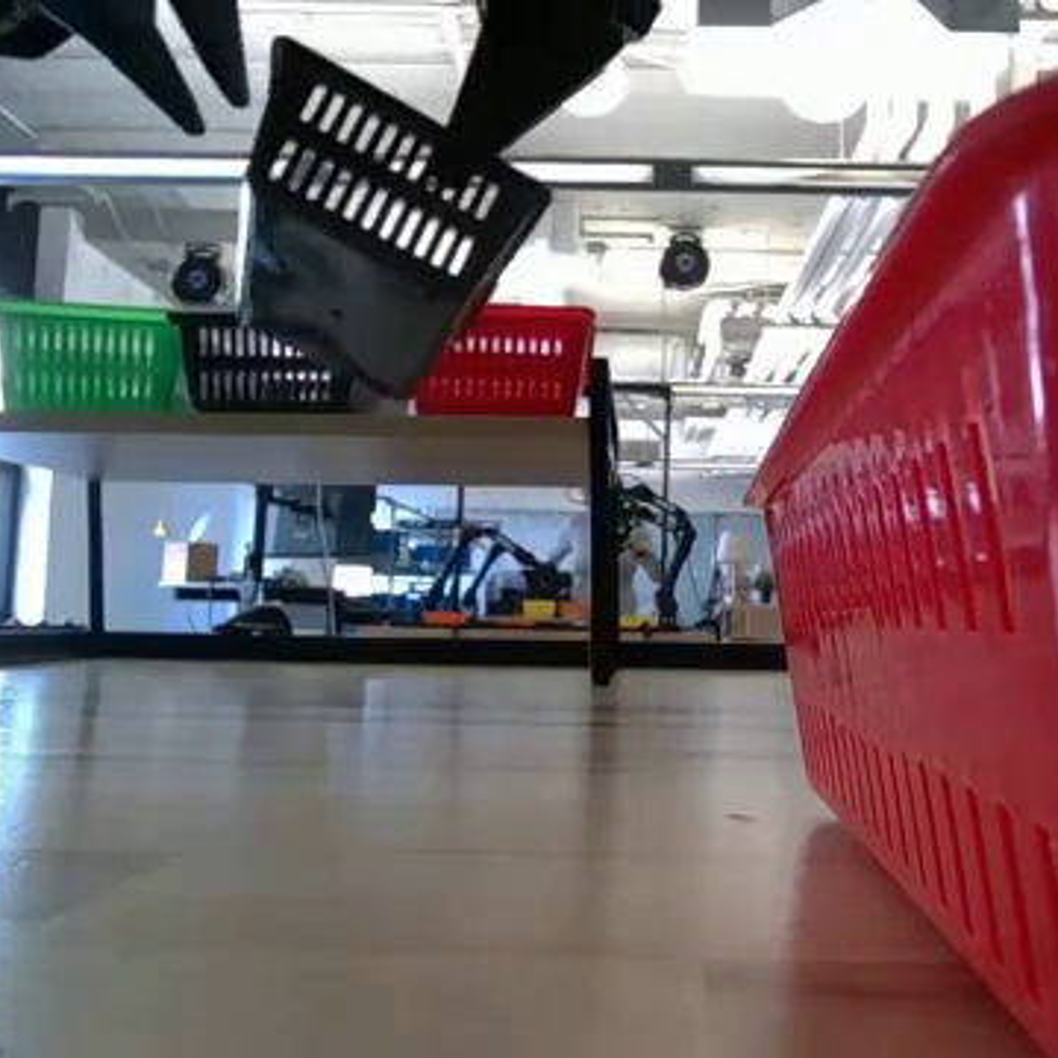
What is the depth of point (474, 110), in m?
0.351
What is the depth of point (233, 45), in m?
0.411
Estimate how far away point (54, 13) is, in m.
0.394
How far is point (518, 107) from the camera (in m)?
0.351
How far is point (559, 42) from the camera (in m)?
0.345
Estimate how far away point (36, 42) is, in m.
0.453
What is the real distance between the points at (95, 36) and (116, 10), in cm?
1.7
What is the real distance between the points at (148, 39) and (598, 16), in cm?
22.1
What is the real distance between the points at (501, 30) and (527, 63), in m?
0.014
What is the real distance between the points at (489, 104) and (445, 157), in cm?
2.5
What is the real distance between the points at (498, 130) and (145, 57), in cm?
17.5
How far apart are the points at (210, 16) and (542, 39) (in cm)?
15.5
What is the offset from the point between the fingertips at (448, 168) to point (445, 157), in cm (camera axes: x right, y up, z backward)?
0.0, 0.2, 0.6
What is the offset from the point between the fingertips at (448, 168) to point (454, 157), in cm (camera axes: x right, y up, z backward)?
0.3, 0.2, 0.6
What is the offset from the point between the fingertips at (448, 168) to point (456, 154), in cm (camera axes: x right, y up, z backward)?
0.5, 0.3, 0.6
